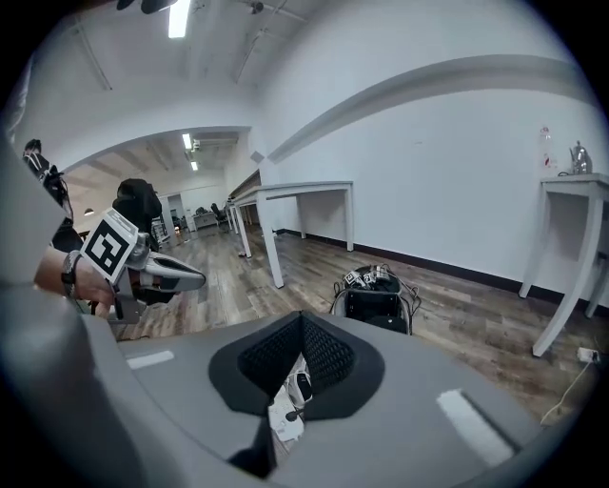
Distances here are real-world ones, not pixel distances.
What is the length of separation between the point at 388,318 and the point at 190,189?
277.66 inches

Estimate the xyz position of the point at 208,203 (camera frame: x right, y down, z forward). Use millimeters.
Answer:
(-4041, -1652, 5376)

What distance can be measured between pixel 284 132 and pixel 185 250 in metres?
3.331

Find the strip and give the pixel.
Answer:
(283,419)

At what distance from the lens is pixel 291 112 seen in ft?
5.084

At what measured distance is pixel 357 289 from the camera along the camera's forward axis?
2.487ft

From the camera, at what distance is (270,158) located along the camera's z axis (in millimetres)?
2480

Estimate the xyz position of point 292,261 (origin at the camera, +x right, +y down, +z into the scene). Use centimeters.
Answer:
(-12.0, 21.7, 157.8)

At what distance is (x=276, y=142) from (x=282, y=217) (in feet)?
4.646

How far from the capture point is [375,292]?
26.03 inches

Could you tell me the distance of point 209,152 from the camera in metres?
4.272

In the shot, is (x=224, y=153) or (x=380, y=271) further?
(x=224, y=153)

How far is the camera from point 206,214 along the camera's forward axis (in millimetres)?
5340

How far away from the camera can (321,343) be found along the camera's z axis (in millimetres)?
78

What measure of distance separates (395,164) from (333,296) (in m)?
1.166

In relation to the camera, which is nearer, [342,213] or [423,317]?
[423,317]

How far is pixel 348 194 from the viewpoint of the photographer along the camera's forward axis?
1.417 meters

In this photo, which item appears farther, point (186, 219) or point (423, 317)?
point (186, 219)
